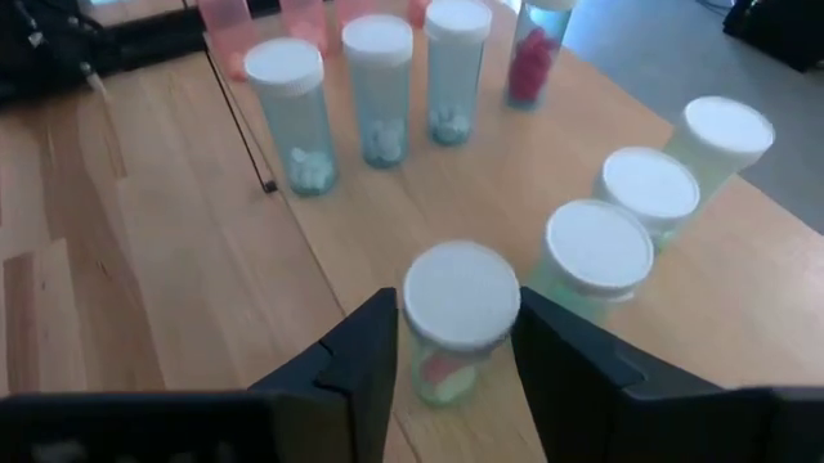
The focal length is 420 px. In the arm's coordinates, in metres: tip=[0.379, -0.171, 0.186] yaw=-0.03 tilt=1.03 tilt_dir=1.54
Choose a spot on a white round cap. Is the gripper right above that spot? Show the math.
White round cap: at (461, 322)
Going straight down, the gripper lands at: (461, 302)
Gap right in the picture ≈ -0.003 m
Gap up in the picture ≈ -0.014 m
Picture right, in the arm's axes = (cos(yaw), sin(yaw)) = (cos(-0.03), sin(-0.03)) = (1.000, -0.030)
Picture up, in the arm's axes = (-sin(yaw), cos(yaw)) = (0.030, 1.000)
Move = gap right · picture right + gap up · picture up = -0.003 · (1.000, -0.030) + (-0.014) · (0.030, 1.000) = (-0.003, -0.014) m
Target = tip + move = (0.379, -0.171) + (-0.003, -0.014) = (0.376, -0.185) m
Distance to move = √((-0.003)² + (-0.014)²) = 0.014 m
Lined up (within 0.02 m)? 0.014 < 0.02, so yes
